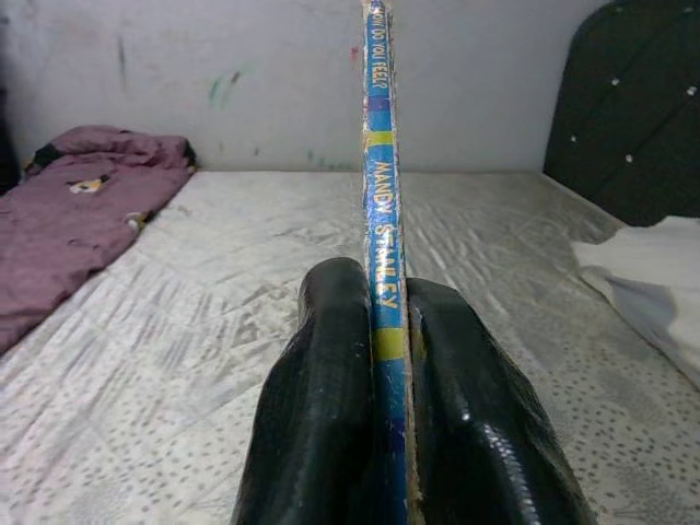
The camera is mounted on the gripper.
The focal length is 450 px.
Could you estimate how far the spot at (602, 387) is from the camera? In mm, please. 647
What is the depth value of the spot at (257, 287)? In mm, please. 864
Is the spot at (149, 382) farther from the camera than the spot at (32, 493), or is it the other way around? spot at (149, 382)
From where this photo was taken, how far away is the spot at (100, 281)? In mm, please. 873
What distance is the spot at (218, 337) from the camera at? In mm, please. 724
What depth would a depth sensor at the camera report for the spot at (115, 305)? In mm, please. 800
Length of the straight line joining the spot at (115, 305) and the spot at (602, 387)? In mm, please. 815
